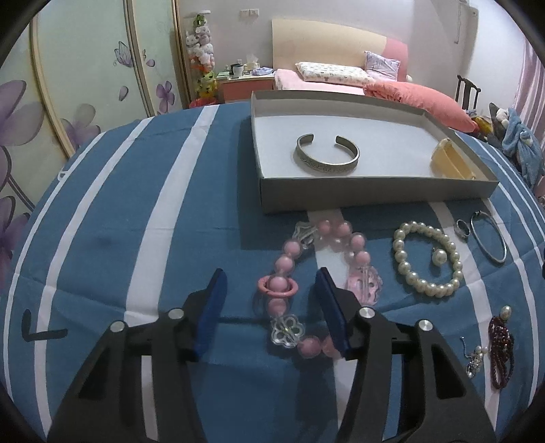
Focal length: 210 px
**The surface at (218, 398) is how far from the surface at (284, 86)?**
My estimate is 160.8 centimetres.

**the depth at the surface at (410, 242)?**
It's 14.0 centimetres away.

**As seen in the photo, which lies farther from the camera: the surface at (440, 296) or the surface at (289, 125)?**
I think the surface at (289, 125).

**How far away does the surface at (218, 398) sit from the point where this was shot?**
The depth is 8.0 centimetres.

**The surface at (111, 249) or the surface at (284, 86), which one's closer?**
That's the surface at (111, 249).

**what is distance between the surface at (289, 125) and the surface at (440, 296)**
Close to 24.8 centimetres.

**what is distance of the surface at (162, 271) to the camera**
That's 12.7 centimetres.

